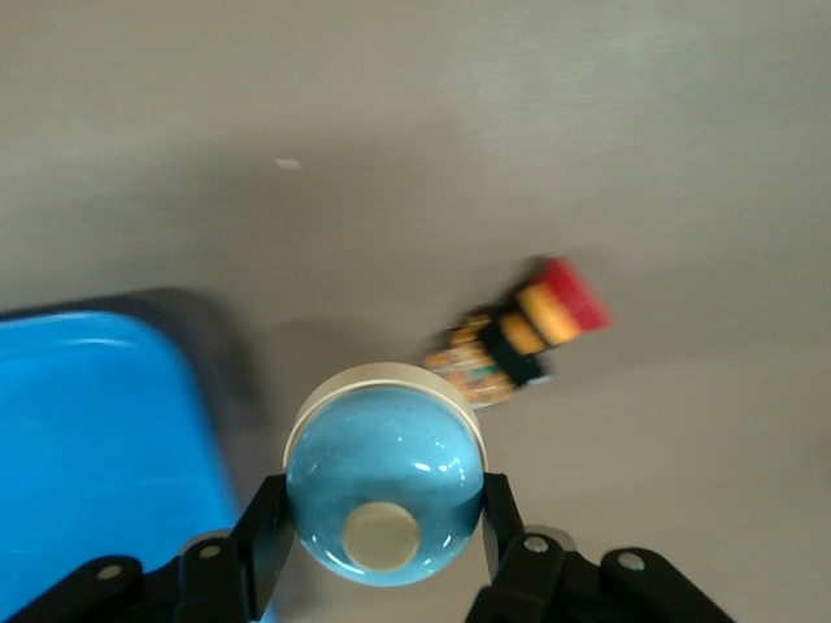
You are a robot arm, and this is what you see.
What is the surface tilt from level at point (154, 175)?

0°

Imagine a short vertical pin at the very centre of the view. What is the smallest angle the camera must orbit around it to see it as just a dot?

19°

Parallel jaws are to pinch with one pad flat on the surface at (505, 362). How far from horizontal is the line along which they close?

83°

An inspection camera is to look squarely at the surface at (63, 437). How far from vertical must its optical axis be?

0°

